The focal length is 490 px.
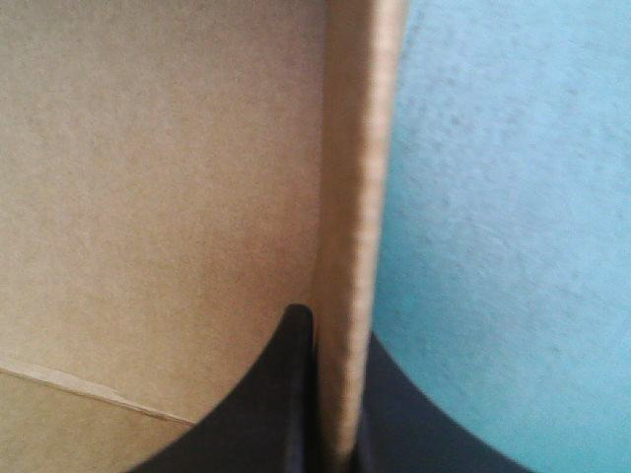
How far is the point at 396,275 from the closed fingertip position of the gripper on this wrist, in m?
0.11

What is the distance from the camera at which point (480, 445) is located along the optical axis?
6.6 cm

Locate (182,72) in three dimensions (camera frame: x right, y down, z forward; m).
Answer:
(-0.041, -0.044, 0.154)

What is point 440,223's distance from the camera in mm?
230

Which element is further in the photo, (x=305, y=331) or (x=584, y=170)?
(x=584, y=170)

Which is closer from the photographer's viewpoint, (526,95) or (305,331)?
(305,331)

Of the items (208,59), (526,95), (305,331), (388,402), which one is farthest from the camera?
(526,95)

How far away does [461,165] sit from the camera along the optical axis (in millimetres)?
230

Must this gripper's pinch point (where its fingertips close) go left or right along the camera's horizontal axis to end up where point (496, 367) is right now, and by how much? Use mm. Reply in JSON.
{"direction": "right", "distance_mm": 82}

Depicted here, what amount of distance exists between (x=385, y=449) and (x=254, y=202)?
11.1 cm

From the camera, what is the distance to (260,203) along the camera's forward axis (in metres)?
0.17

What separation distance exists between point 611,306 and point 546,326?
1.15 inches

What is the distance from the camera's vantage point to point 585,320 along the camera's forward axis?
22.1 cm

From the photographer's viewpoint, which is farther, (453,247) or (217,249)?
(453,247)

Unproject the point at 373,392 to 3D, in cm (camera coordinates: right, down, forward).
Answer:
(1.0, 3.0, 8.1)

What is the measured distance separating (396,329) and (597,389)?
0.301ft

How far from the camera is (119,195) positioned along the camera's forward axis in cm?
16.6

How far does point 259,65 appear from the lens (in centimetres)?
15.3

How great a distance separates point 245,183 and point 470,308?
0.13m

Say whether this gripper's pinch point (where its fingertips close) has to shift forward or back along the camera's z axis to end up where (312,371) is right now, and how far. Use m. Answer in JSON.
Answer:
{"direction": "back", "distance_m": 0.025}

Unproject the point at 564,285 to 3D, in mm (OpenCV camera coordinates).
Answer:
(113, 32, 223)

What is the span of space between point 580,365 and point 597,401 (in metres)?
0.02

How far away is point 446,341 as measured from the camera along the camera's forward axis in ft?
0.74

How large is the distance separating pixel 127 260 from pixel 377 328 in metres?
0.12

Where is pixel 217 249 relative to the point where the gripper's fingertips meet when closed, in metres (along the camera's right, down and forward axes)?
(-0.035, -0.020, 0.048)

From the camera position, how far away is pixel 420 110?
0.23m

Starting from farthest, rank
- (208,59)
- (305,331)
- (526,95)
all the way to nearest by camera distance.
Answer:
(526,95), (208,59), (305,331)
